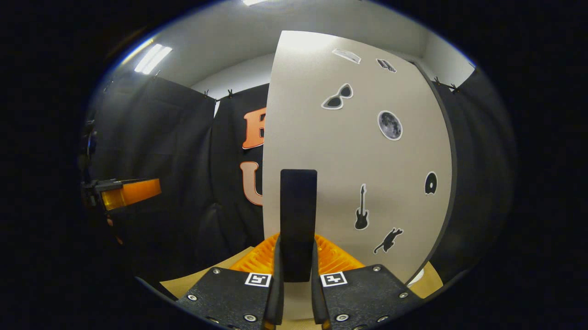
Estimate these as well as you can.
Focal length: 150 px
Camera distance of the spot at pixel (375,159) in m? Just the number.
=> 0.149
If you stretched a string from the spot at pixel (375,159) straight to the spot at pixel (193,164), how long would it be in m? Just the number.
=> 1.067
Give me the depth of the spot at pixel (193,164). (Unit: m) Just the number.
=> 0.850
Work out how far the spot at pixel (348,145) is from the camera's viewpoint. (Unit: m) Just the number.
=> 0.155
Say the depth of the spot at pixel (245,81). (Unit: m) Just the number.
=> 1.186
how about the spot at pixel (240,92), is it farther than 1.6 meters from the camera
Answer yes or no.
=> no
